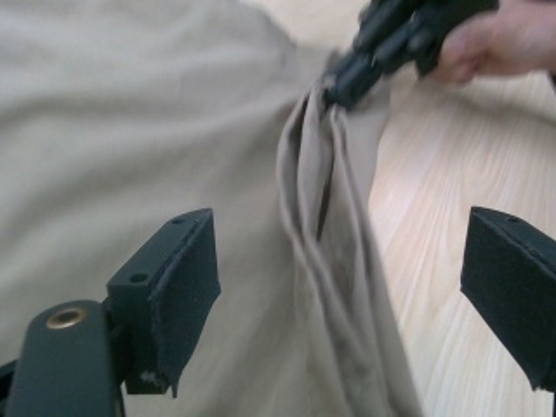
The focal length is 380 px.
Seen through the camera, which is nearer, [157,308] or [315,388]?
[157,308]

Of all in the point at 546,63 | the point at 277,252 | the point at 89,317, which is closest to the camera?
the point at 89,317

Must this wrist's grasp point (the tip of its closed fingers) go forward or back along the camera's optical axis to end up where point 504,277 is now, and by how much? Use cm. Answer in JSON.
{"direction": "back", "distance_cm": 3.3}

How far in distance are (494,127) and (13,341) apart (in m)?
0.36

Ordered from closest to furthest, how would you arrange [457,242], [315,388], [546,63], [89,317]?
[89,317], [315,388], [457,242], [546,63]

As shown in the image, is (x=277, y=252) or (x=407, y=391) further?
(x=277, y=252)

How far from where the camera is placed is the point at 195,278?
0.09m

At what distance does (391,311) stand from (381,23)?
7.40 inches

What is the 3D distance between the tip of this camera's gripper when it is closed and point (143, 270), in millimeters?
59

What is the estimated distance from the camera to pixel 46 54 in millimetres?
249

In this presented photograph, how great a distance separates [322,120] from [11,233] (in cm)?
18.1

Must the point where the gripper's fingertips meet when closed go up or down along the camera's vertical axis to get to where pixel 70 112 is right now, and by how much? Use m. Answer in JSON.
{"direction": "up", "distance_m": 0.062}

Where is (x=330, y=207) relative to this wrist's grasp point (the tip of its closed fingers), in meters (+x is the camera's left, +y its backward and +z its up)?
(-0.014, -0.106, 0.008)

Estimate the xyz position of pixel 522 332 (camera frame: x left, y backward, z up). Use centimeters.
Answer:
(-5.1, -7.4, -2.6)

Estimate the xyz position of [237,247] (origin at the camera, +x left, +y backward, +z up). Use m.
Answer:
(0.020, -0.194, -0.020)

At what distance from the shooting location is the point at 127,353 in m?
0.07

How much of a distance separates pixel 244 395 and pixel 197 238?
0.319ft

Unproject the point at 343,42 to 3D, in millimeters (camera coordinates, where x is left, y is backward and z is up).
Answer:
(-62, -351, 157)

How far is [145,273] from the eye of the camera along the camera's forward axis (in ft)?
0.23

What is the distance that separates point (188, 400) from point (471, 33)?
0.867 ft

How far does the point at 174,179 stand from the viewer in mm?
210

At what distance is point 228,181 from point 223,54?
0.12 meters

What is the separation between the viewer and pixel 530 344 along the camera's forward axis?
2.81 inches

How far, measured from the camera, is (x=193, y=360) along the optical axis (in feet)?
0.53

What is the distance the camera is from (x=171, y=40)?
0.28 m

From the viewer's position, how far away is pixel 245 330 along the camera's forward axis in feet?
0.56

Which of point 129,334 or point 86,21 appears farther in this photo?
point 86,21
